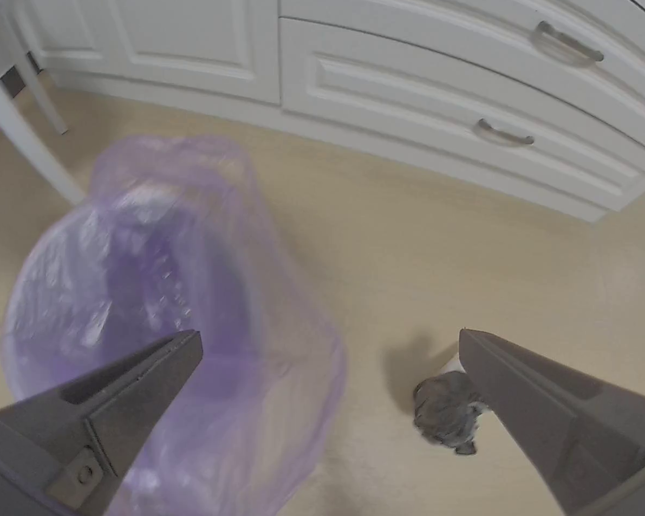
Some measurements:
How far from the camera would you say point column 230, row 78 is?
Approx. 43.1 cm.
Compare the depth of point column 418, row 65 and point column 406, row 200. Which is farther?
Point column 406, row 200.
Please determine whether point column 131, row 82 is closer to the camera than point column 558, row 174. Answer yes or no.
No.
